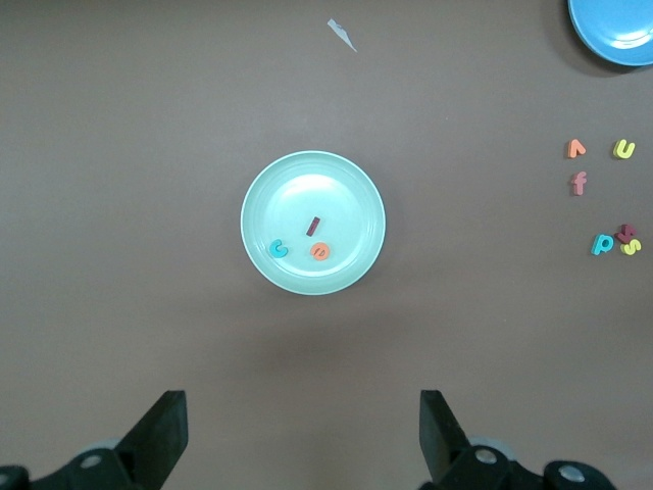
> The green plate width? I need it in meters.
0.20
> What's the depth to the green plate? I need it in meters.
0.56
